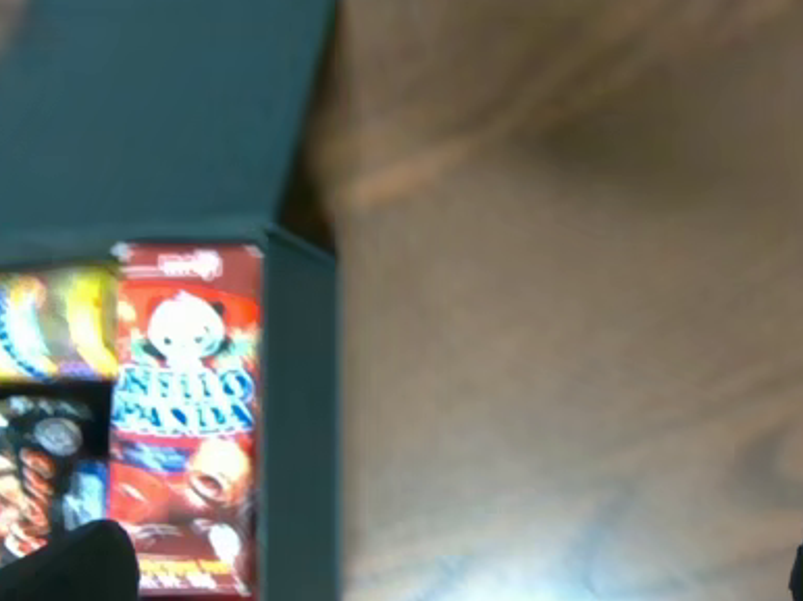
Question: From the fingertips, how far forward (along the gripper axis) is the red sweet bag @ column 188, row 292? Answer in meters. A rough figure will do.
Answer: about 0.19 meters

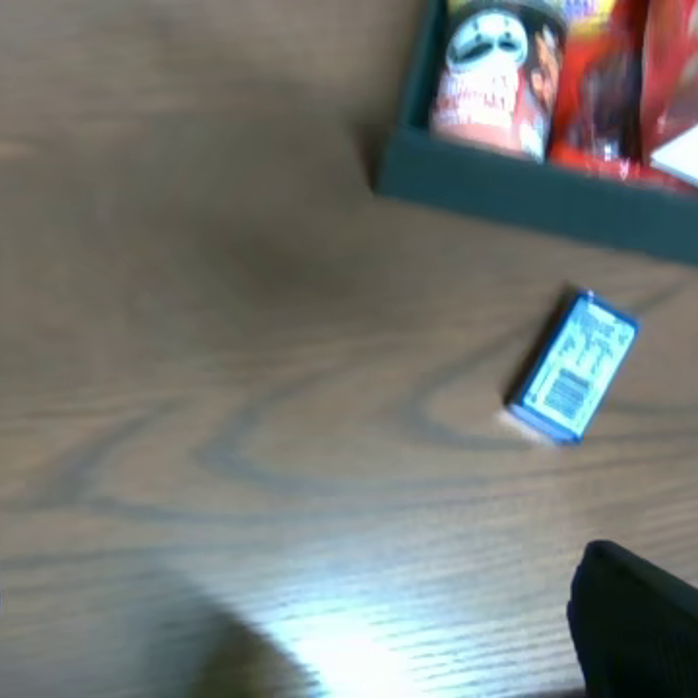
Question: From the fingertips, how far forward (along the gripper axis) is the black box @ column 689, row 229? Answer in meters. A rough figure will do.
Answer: about 0.25 meters

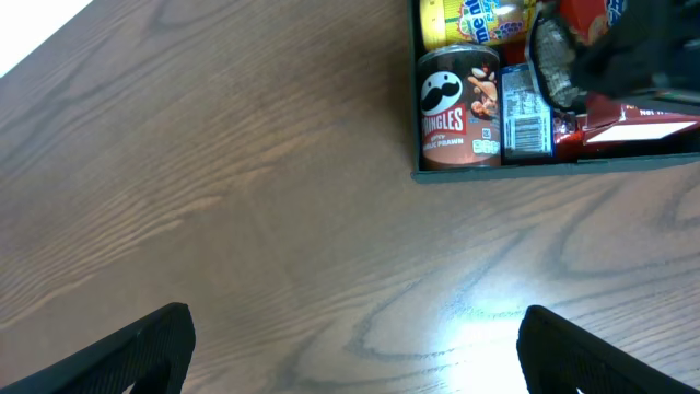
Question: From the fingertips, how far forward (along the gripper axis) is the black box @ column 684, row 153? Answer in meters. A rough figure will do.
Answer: about 0.15 meters

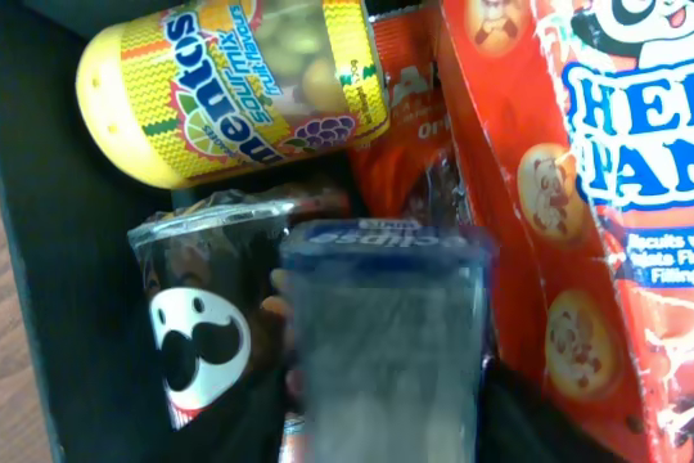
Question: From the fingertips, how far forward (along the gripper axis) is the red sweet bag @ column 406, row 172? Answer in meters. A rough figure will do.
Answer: about 0.05 meters

